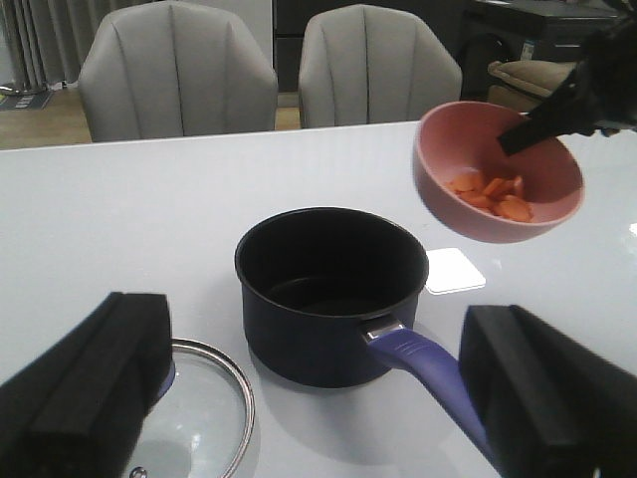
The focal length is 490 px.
Horizontally in the image, the lid near x=197, y=428 is, relative to the pink bowl near x=456, y=136, to the left.
the on-screen vertical direction for getting the pink bowl near x=456, y=136 to the lid near x=197, y=428 is down
